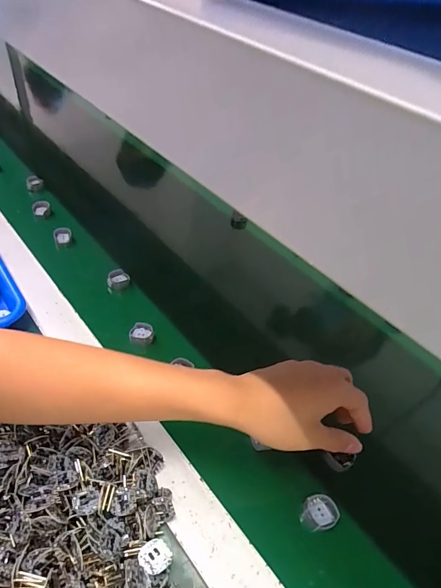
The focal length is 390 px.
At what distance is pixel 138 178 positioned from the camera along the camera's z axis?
1.612m

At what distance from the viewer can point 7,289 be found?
0.467 meters

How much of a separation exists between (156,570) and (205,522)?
0.205 ft

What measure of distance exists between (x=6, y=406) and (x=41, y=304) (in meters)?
0.234

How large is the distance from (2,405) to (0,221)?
15.95 inches

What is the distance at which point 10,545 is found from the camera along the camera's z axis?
0.806 ft

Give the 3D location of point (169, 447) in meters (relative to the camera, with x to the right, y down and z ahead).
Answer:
(-0.051, 0.151, 0.350)

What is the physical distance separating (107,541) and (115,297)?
340 millimetres

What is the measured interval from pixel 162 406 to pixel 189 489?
9.5 cm

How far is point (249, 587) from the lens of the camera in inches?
10.53

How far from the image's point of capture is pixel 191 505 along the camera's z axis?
0.310 m

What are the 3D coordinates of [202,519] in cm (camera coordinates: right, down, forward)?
(-1.7, 19.6, 30.2)

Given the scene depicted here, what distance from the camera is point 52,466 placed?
29.3 centimetres

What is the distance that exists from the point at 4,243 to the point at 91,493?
1.313 feet

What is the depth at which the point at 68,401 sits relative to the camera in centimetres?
27.4

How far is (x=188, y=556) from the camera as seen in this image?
0.911ft

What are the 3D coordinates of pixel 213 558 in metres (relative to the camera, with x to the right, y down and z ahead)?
(-0.007, 0.216, 0.281)

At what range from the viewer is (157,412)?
293 mm
